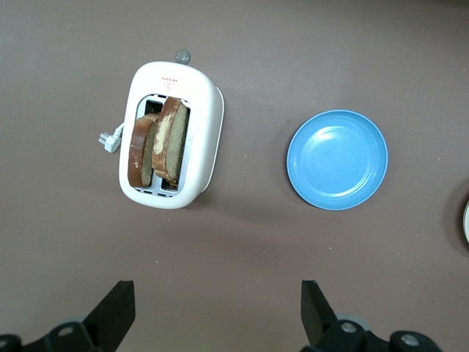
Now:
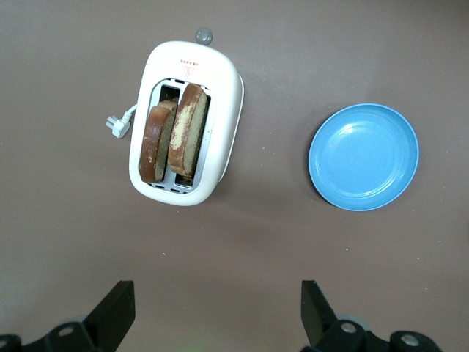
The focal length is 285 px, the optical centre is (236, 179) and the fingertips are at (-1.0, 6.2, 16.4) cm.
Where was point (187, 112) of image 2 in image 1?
[167, 120]
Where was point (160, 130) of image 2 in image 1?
[145, 139]
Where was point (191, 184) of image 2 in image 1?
[176, 188]
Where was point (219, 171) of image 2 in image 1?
[202, 176]
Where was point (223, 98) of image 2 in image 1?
[202, 109]
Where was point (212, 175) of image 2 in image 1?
[195, 179]
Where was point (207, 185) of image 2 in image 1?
[191, 188]
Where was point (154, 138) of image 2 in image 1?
[139, 146]
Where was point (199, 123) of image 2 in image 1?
[181, 132]
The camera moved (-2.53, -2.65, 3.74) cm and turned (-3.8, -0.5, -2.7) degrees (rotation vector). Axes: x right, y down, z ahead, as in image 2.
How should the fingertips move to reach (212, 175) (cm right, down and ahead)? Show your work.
In image 1: (195, 179)
Lens distortion: small
With the camera's turn undone = (195, 179) rotated by (3.8, 0.5, 2.7) degrees = (198, 158)
Shift in y = 158 − 175 = -17 px
Pixels from centre = 158 − 179 = -21 px
Depth = (focal length × move down − pixels from centre × move ahead) ÷ shift = (285 × (-2.65) − (-21) × 3.74) ÷ (-17) = (-755.25 − (-78.54)) ÷ (-17) = -676.71 ÷ (-17) = 39.8 cm
Right of the camera ≈ -3.5 cm
Down from the camera ≈ -0.5 cm
From the fingertips = (right, down, depth) − fingertips = (-3.5, -0.5, 39.8) − (-1.0, 6.2, 16.4) = (-2.5, -6.7, 23.4) cm
Between the fingers? no
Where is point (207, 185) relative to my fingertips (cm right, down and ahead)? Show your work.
In image 1: (191, 188)
Lens distortion: small
With the camera's turn undone = (191, 188) rotated by (3.8, 0.5, 2.7) degrees = (194, 167)
Shift in y = 167 − 185 = -18 px
Pixels from centre = 167 − 179 = -12 px
Depth = (focal length × move down − pixels from centre × move ahead) ÷ shift = (285 × (-2.65) − (-12) × 3.74) ÷ (-18) = (-755.25 − (-44.88)) ÷ (-18) = -710.37 ÷ (-18) = 39.5 cm
Right of the camera = (x − centre x) × depth ÷ focal length = (207 − 236) × 39.5 ÷ 285 = -4.0 cm
Down from the camera = (y − centre y) × depth ÷ focal length = (185 − 179) × 39.5 ÷ 285 = 0.8 cm
From the fingertips = (right, down, depth) − fingertips = (-4.0, 0.8, 39.5) − (-1.0, 6.2, 16.4) = (-3.0, -5.4, 23.1) cm
Between the fingers? no
